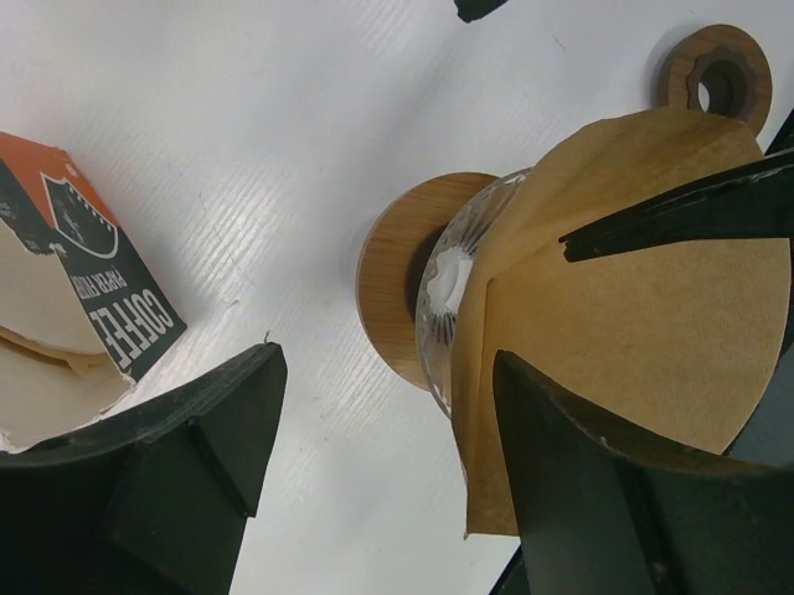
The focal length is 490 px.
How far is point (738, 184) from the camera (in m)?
0.097
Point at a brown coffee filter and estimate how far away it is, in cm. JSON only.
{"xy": [665, 335], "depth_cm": 14.4}
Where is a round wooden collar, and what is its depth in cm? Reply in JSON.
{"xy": [401, 241], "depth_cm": 20.6}
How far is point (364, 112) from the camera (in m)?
0.335
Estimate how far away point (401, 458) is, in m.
0.373
